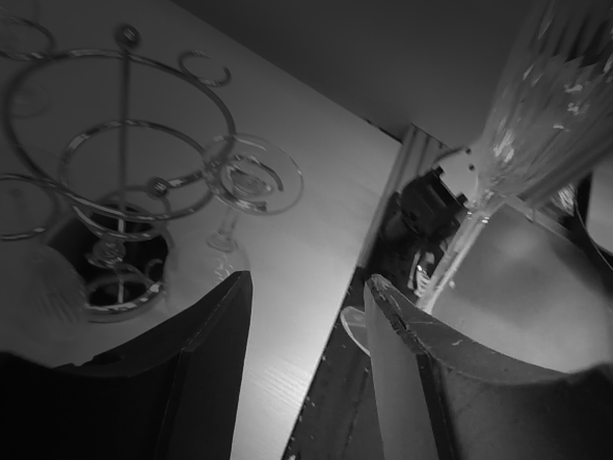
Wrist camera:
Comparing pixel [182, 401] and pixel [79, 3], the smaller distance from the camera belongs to pixel [182, 401].
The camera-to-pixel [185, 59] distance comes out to 68.6 cm.
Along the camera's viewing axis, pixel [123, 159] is 31.0 cm out.
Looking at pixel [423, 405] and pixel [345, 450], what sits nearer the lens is pixel [423, 405].
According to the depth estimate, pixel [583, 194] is 86.3 cm from the camera.
